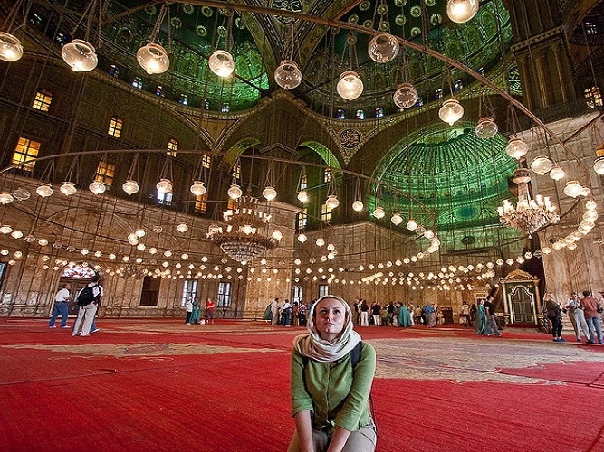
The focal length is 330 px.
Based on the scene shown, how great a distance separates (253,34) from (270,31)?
0.92 m

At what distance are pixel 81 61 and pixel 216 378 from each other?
293 centimetres

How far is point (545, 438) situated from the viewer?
1419 millimetres

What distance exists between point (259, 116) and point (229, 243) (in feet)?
28.0

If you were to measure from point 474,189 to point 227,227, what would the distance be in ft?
53.8

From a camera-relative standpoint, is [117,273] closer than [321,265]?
Yes

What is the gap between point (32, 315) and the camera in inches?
530

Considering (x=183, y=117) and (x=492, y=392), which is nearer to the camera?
(x=492, y=392)

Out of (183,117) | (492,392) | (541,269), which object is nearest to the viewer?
(492,392)

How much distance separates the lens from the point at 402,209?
804 inches

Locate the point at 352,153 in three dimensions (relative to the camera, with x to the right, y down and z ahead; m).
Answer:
(2.84, -3.98, 17.96)

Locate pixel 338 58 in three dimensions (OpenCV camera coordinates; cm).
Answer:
(187, -837, 1645)

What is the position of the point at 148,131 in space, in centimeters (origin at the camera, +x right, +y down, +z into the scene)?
(-757, -472, 1727)

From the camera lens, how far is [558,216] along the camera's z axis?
778 centimetres

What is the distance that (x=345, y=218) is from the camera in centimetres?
1790

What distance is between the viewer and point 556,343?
656 centimetres

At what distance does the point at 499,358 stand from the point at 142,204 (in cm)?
1593

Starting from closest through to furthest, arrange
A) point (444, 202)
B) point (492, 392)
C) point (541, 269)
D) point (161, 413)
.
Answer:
point (161, 413)
point (492, 392)
point (541, 269)
point (444, 202)

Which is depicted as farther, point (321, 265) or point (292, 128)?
point (321, 265)

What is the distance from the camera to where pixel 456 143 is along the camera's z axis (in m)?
19.2

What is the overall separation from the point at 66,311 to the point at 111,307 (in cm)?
653

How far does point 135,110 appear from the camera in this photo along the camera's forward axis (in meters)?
16.9

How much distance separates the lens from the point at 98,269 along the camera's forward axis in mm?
15292
